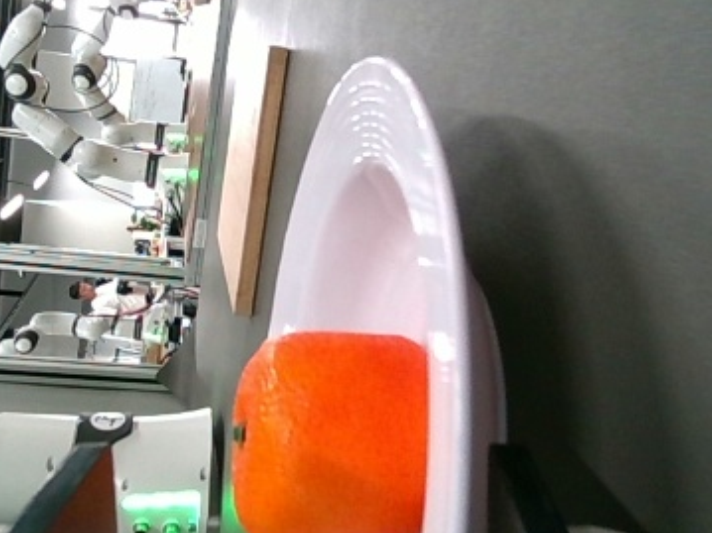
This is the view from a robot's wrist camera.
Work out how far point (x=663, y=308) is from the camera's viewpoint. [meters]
about 0.139 m
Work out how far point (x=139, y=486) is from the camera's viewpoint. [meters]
about 0.780 m
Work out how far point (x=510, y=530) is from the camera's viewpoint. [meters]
about 0.134 m
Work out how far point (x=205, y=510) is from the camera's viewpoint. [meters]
about 0.784 m
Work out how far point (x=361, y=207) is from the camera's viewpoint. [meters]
about 0.262 m
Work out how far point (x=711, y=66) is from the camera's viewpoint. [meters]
about 0.131 m
